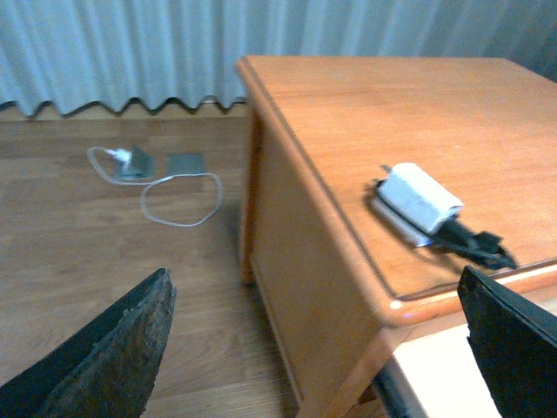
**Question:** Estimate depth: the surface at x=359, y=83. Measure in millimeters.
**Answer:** It's 488 mm away.

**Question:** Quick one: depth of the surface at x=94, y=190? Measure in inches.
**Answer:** Somewhere near 42.4 in.

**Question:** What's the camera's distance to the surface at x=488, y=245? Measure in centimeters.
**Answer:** Depth: 23.3 cm.

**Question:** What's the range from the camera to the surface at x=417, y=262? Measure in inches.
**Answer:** The surface at x=417, y=262 sits about 9.3 in away.

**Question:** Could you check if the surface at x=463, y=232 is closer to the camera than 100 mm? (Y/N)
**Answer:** N

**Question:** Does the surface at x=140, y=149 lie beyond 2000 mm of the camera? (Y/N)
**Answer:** N

